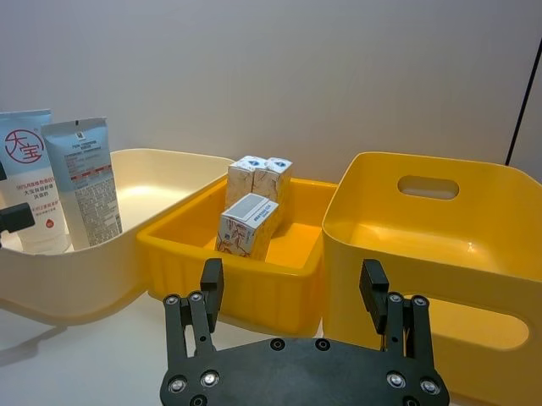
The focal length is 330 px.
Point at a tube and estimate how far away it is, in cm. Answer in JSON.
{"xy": [78, 145], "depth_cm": 32.2}
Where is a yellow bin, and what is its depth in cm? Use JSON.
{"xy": [450, 226], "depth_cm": 46.8}
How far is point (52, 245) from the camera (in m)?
0.408
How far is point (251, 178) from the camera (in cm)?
43.4
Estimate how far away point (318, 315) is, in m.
0.320
